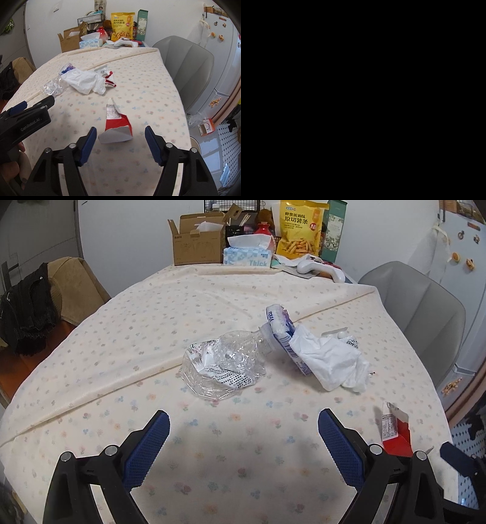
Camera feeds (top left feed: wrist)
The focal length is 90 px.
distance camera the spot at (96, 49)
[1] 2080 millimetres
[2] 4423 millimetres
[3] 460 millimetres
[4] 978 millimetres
3
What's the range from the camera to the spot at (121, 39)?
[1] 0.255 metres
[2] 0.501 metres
2
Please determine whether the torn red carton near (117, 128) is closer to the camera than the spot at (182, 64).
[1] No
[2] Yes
2
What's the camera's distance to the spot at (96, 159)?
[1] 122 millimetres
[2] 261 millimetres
1
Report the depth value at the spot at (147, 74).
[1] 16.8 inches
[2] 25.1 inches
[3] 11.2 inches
3
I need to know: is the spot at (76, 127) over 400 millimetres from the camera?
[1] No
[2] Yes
1
